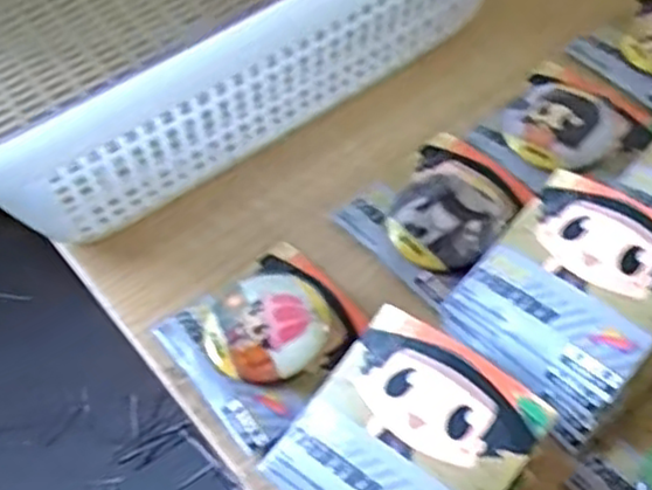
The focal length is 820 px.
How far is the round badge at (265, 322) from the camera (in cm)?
37.8
